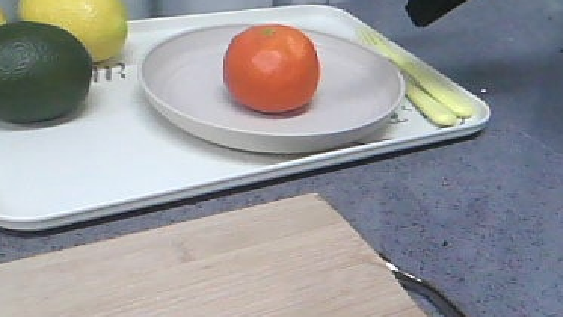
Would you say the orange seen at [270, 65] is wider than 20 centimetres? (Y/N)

N.

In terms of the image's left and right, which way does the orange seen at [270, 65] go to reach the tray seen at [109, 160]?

Left.

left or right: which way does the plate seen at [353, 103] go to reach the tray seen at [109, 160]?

Left.

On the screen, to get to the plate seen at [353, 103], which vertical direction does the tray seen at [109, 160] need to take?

Up.

